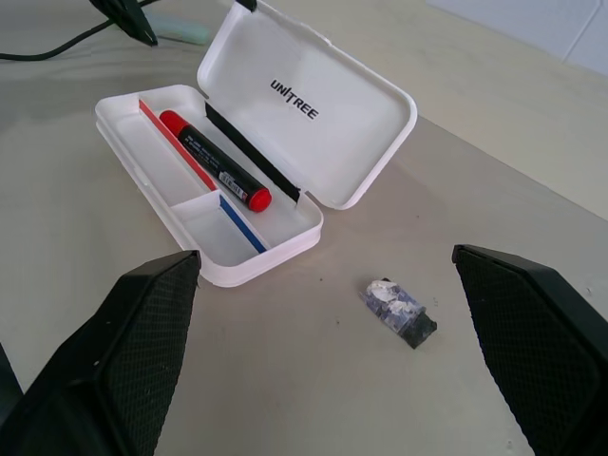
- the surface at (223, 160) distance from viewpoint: 26.9 cm
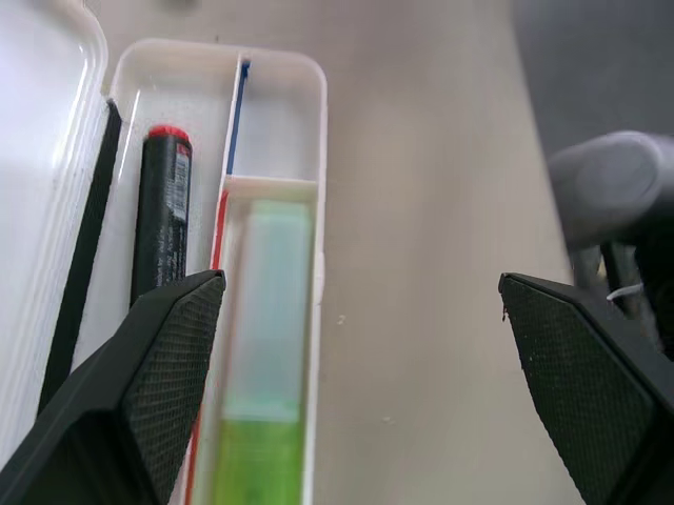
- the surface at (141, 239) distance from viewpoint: 15.1 cm
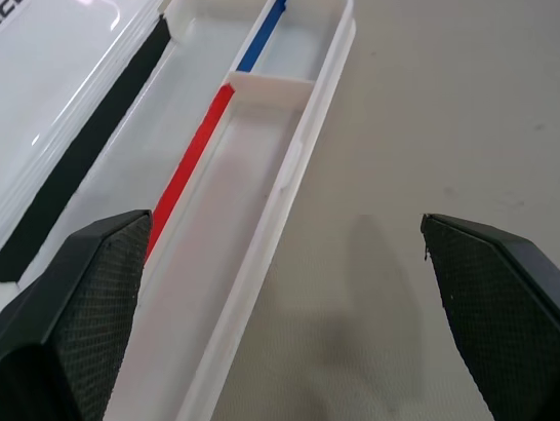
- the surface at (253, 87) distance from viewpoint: 15.7 cm
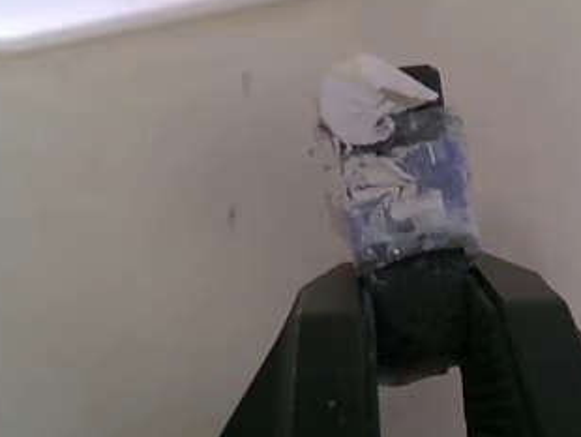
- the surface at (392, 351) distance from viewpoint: 8.7 cm
